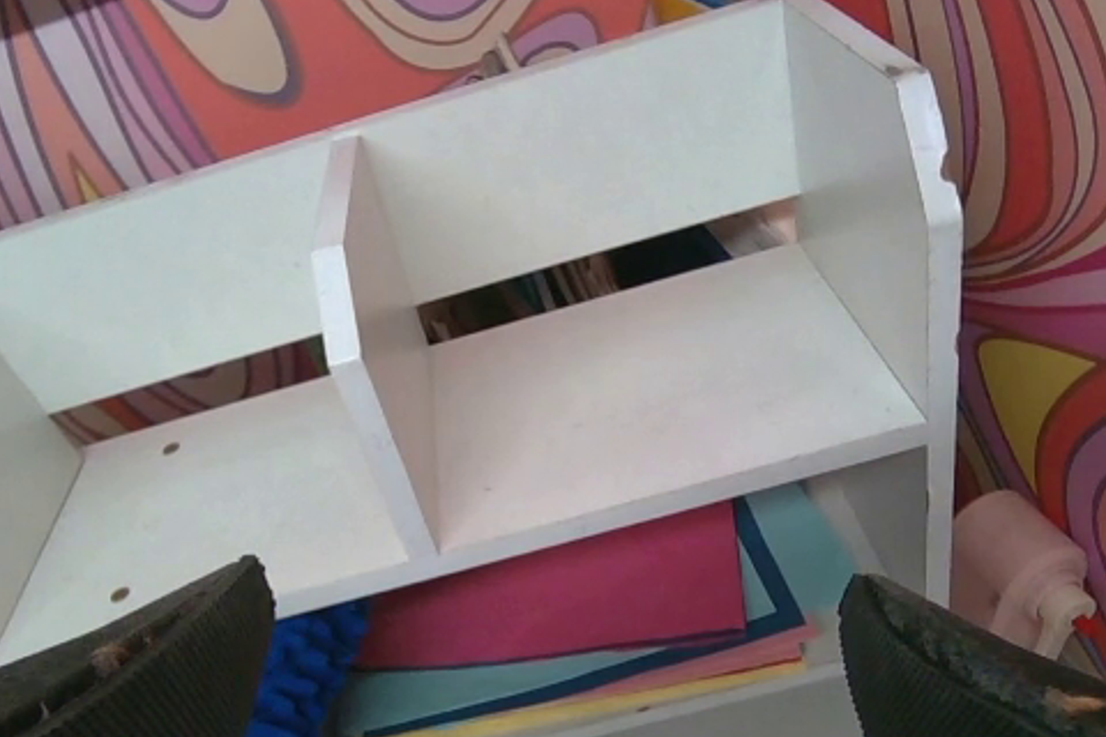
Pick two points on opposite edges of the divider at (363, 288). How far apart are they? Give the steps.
True span ≈ 16.7 cm
Edges: (334, 141), (417, 557)
Span in pixels = √((417 - 334)² + (557 - 141)²) = 424 px
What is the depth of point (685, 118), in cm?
37.8
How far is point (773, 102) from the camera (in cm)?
37.8
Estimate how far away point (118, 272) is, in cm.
39.0
